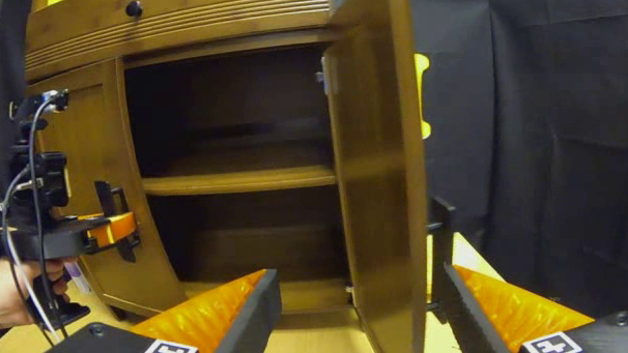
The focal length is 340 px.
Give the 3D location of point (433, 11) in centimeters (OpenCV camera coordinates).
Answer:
(38.5, -60.2, 89.8)

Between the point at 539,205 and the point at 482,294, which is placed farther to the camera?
the point at 539,205

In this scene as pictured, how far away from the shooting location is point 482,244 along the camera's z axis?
48.46 inches

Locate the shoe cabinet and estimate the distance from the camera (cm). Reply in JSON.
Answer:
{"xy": [184, 1], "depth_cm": 36.5}

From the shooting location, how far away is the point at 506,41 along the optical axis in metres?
0.882

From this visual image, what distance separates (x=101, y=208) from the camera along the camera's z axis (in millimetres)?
465

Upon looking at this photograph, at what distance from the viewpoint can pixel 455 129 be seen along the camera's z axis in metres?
1.045

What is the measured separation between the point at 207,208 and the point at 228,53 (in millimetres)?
568

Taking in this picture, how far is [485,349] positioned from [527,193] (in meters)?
1.089

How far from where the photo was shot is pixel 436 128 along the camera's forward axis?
103.9cm

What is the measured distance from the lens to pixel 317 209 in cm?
87.1

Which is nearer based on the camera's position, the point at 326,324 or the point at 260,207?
the point at 326,324

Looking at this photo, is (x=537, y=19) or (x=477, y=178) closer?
(x=537, y=19)

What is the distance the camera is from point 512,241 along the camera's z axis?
1056 millimetres

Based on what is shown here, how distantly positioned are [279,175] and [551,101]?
0.825 meters

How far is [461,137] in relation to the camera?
105.7cm

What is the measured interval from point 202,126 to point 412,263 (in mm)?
659

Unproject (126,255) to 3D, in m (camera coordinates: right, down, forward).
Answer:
(-0.300, 0.154, 0.458)
